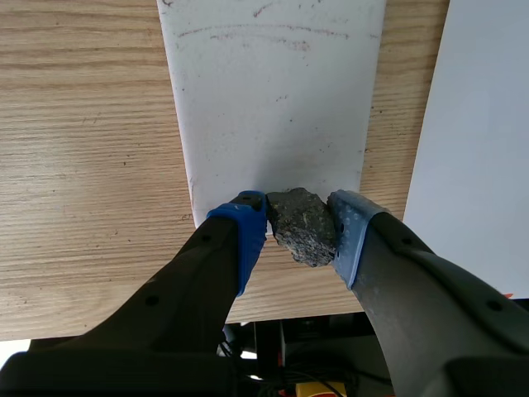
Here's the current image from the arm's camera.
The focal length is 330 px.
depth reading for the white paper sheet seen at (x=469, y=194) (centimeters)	13.8
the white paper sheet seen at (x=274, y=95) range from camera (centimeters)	9.7
